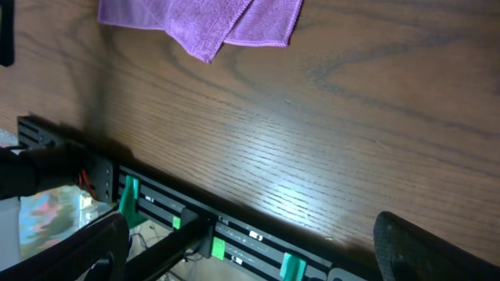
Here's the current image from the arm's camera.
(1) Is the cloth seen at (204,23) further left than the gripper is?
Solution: Yep
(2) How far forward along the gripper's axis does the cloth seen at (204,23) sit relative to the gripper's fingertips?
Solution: The cloth seen at (204,23) is 9.3 in ahead.
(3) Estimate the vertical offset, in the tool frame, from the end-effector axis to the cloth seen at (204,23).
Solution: Shift 2.9 in up.
